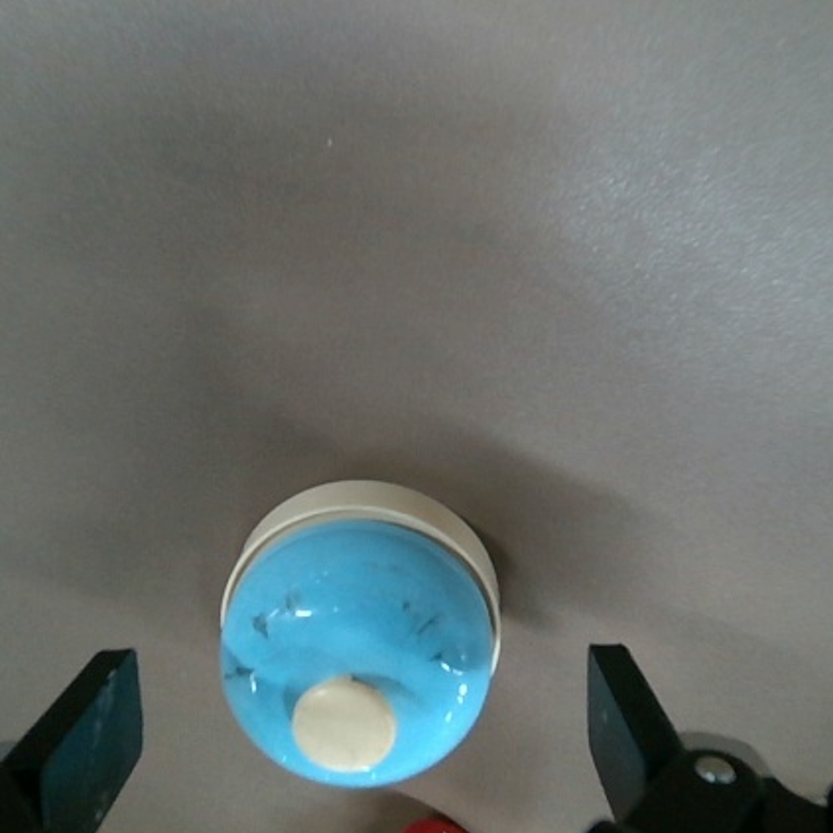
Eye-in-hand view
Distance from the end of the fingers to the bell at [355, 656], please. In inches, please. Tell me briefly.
Around 0.8 inches, I'd say.
